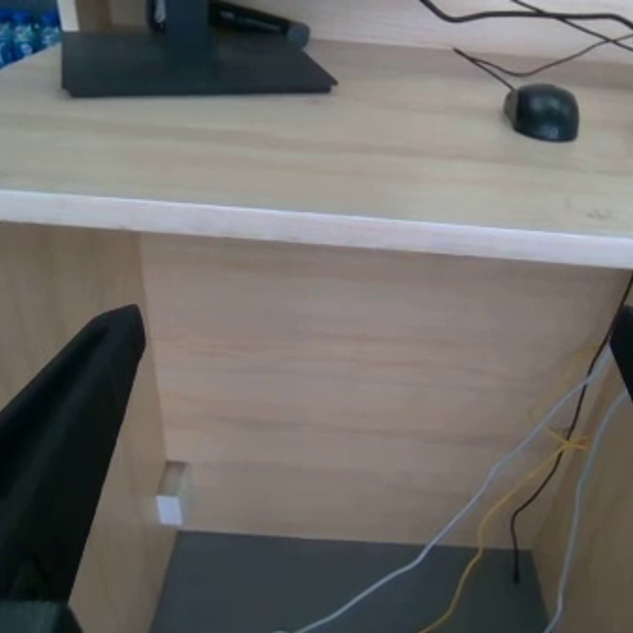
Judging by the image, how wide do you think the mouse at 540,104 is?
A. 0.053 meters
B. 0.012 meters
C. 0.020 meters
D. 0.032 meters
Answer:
A.
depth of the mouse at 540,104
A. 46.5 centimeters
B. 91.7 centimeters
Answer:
A.
